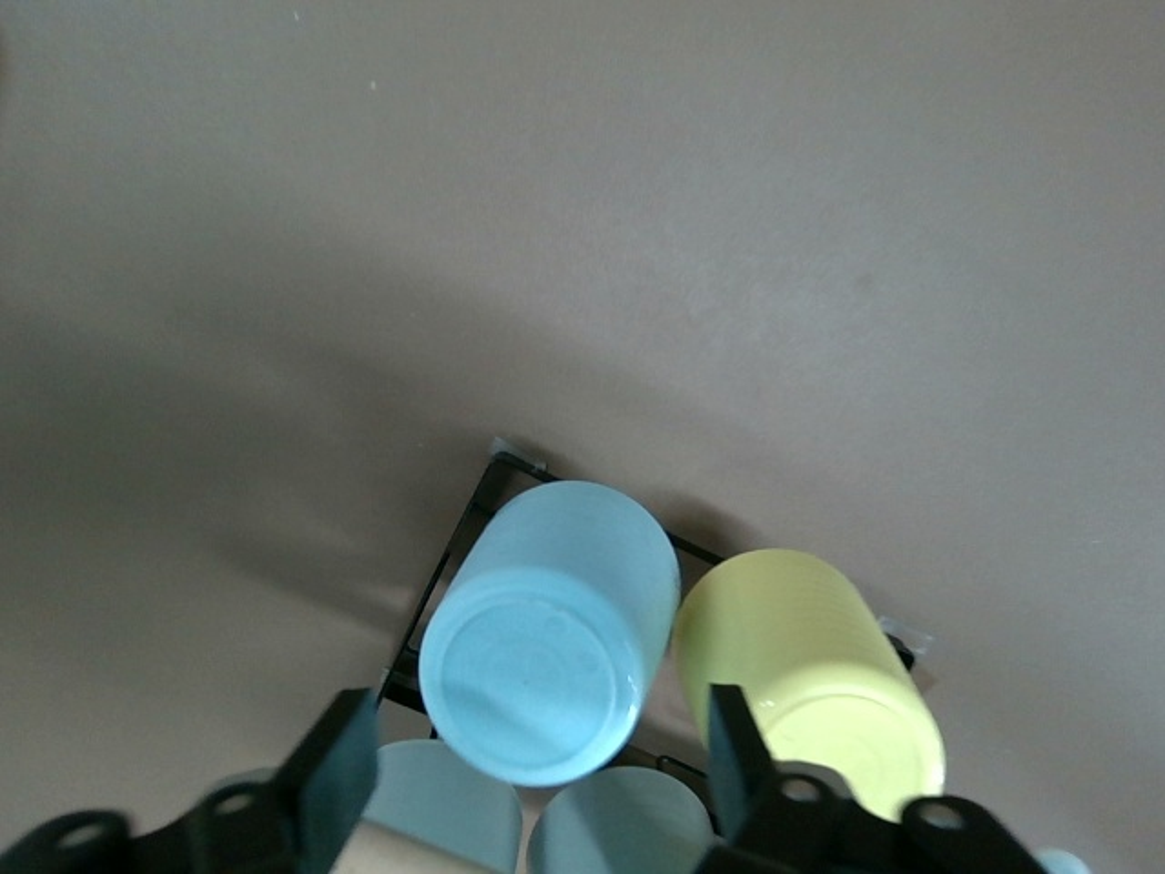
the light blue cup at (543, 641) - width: 2.3 in
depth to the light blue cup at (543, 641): 7.0 in
